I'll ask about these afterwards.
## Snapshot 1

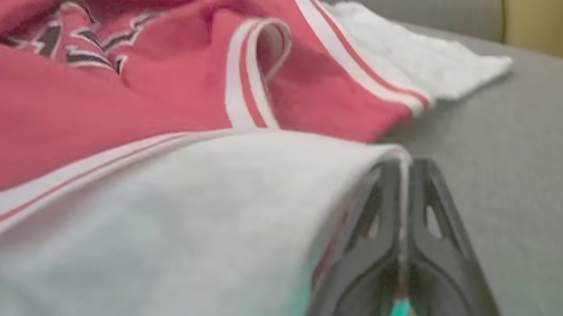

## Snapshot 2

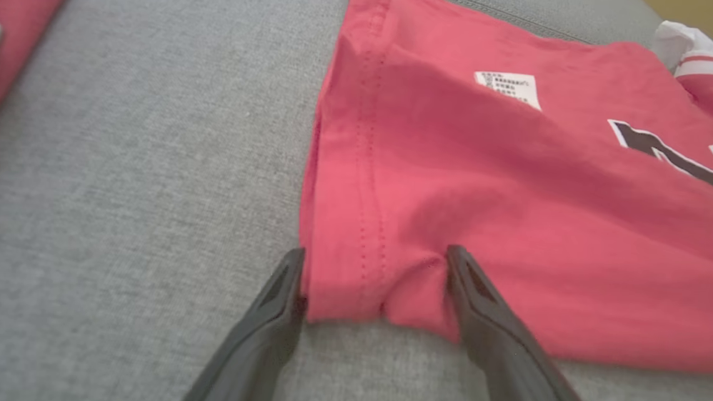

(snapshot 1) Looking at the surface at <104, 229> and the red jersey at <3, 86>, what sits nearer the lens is the surface at <104, 229>.
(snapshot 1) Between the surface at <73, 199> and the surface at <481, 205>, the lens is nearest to the surface at <73, 199>.
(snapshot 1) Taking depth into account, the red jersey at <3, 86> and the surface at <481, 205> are 19.5 cm apart.
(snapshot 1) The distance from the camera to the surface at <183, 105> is 20.6 cm.
